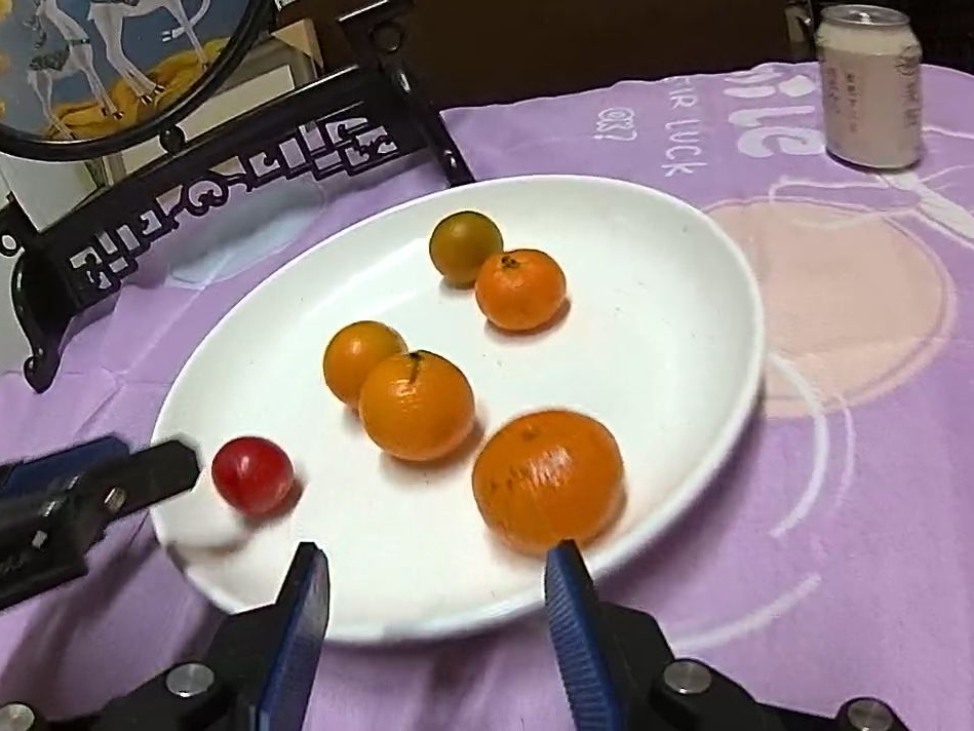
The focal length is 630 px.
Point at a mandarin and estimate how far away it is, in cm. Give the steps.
Location: (550, 472)
Endpoints: (475, 495), (623, 466)
Size in the image = sqrt((623 - 475)^2 + (495 - 466)^2) = 151 px
Physical size ≈ 4.4 cm
Depth = focal length * physical size / size in the image = 630 * 4.4 / 151 = 18.4 cm
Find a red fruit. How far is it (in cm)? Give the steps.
Location: (254, 476)
Endpoints: (223, 445), (282, 504)
Size in the image = sqrt((282 - 223)^2 + (504 - 445)^2) = 83 px
Physical size ≈ 3.2 cm
Depth = focal length * physical size / size in the image = 630 * 3.2 / 83 = 24.3 cm
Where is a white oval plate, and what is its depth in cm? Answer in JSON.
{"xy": [658, 343], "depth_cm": 24.0}
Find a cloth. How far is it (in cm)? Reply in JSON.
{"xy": [949, 426], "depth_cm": 16.6}
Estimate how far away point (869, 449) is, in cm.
17.6
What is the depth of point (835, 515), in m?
0.167
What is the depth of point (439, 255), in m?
0.299
